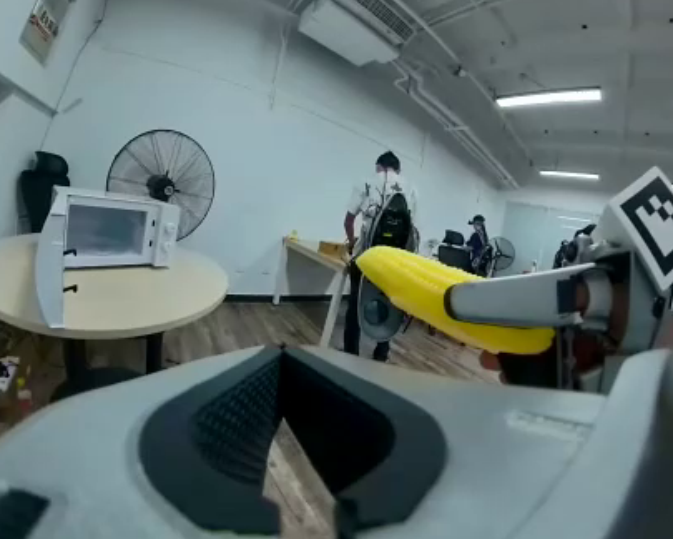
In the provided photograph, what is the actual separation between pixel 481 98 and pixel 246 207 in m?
3.812

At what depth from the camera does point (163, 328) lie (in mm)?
545

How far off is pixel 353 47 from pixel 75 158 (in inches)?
110.82

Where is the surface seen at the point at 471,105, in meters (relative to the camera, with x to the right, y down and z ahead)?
(2.218, -2.396, 3.298)

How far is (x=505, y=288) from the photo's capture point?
0.150 meters

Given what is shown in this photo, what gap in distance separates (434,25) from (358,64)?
0.944 meters

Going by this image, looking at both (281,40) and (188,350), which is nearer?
(188,350)

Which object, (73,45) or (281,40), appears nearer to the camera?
(73,45)

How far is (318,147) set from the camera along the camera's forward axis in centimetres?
251.5

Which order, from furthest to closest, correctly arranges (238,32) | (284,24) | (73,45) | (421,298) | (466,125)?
(466,125) → (284,24) → (238,32) → (73,45) → (421,298)

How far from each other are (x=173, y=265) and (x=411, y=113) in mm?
3787

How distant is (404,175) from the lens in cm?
355.6

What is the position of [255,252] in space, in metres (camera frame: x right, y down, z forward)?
(-0.817, -0.166, 2.438)

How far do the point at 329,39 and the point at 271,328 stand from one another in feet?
9.531

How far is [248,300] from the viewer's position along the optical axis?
2563mm

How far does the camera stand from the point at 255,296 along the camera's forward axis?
8.548 ft

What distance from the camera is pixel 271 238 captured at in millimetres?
2513

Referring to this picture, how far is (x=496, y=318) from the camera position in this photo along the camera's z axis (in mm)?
150

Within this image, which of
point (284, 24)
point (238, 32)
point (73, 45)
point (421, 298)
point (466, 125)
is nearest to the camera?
point (421, 298)

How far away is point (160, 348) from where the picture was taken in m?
0.988

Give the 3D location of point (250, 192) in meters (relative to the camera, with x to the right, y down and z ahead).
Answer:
(-0.807, -0.730, 2.191)

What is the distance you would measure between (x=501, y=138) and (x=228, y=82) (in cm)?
503.3

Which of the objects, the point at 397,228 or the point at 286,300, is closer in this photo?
the point at 397,228
